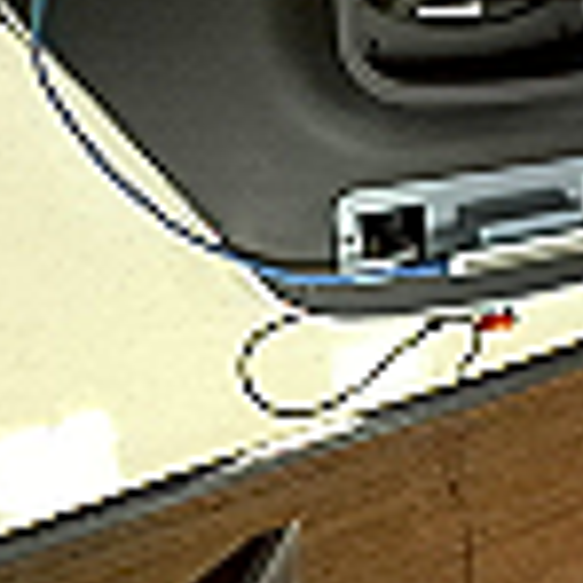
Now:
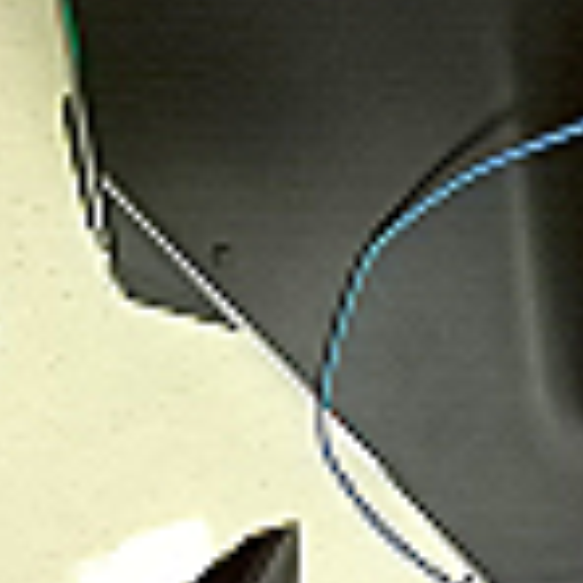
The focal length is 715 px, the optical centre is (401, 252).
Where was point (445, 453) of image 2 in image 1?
[171, 101]
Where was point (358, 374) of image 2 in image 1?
[74, 6]
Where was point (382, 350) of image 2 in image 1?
out of view
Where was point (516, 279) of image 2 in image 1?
out of view
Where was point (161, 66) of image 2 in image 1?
out of view
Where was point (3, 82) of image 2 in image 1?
out of view
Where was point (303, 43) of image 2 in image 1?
out of view
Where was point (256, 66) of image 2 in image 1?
out of view
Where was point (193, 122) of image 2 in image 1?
out of view
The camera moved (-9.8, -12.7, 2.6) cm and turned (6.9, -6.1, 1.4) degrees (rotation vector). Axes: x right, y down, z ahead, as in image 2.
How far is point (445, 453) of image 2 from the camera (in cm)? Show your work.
Match in image 1: (171, 101)
Lens distortion: small
With the camera's turn undone = (171, 101) rotated by (-6.9, 6.1, -1.4) degrees = (253, 197)
Shift in y = 197 - 453 = -256 px
Pixels from centre = 197 - 252 = -55 px
Depth = (focal length * move down - pixels from centre * move ahead) / shift = (715 * (-12.7) - (-55) * 2.6) / (-256) = (-9080.5 - (-143)) / (-256) = -8937.5 / (-256) = 34.9 cm
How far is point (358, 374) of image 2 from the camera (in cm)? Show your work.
Match in image 1: (74, 6)
Lens distortion: small
With the camera's turn undone = (74, 6) rotated by (-6.9, 6.1, -1.4) degrees = (166, 113)
Shift in y = 113 - 374 = -261 px
Pixels from centre = 113 - 252 = -139 px
Depth = (focal length * move down - pixels from centre * move ahead) / shift = (715 * (-12.7) - (-139) * 2.6) / (-261) = (-9080.5 - (-361.4)) / (-261) = -8719.1 / (-261) = 33.4 cm
